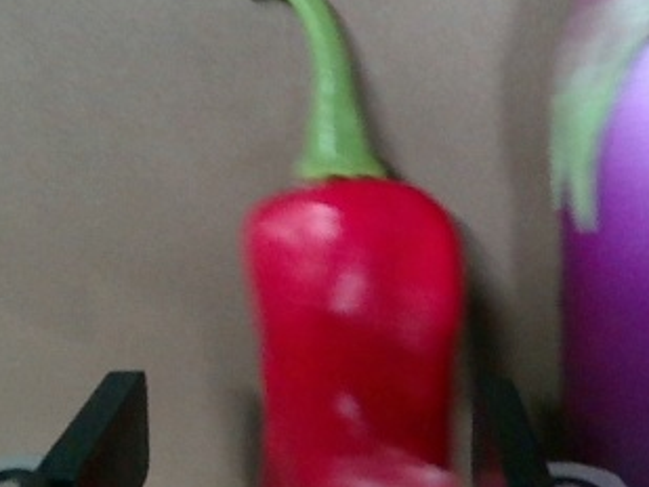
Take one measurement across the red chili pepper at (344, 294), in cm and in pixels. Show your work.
Real size ≈ 3.6 cm
Endpoints: (254, 298), (463, 290)
Size in the image = √((463 - 254)² + (298 - 290)²) = 209 px
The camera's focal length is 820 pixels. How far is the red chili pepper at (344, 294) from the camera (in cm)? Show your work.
Distance from the camera = focal length · real size / size in the image = 820 · 3.6 / 209 = 14.1 cm
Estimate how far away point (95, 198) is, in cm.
17.6
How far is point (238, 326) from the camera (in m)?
0.176
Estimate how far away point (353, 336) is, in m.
0.132
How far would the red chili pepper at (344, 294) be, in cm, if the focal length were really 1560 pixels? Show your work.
Distance from the camera = focal length · real size / size in the image = 1560 · 3.6 / 209 = 26.9 cm
